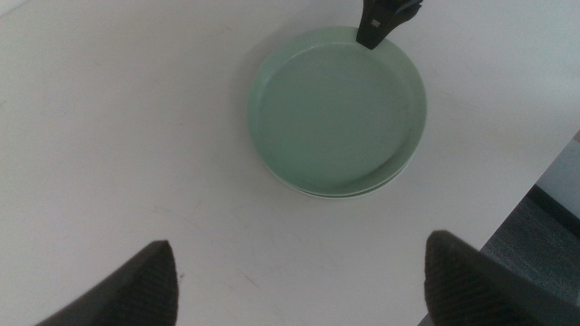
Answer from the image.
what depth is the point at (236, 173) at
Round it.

18 in.

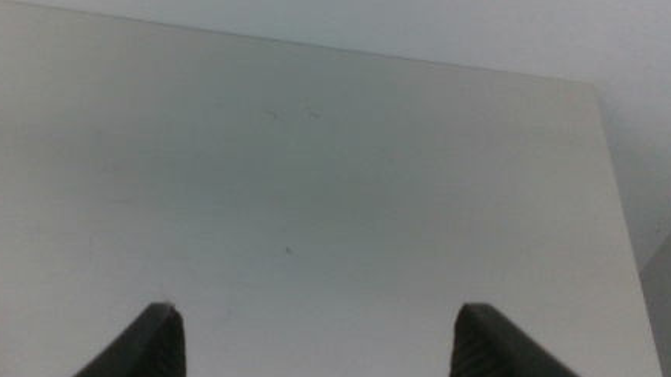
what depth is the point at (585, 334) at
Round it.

17 in.

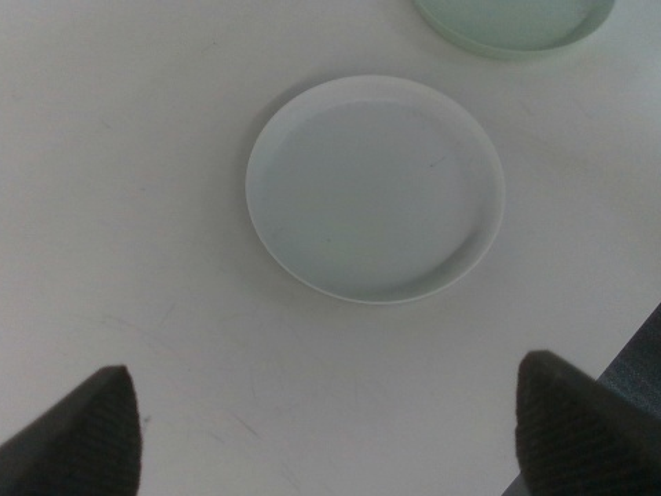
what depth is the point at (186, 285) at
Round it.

17 in.

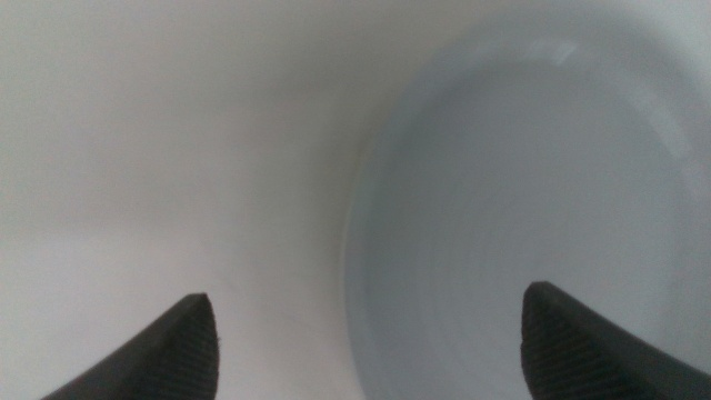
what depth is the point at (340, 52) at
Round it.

7 in.

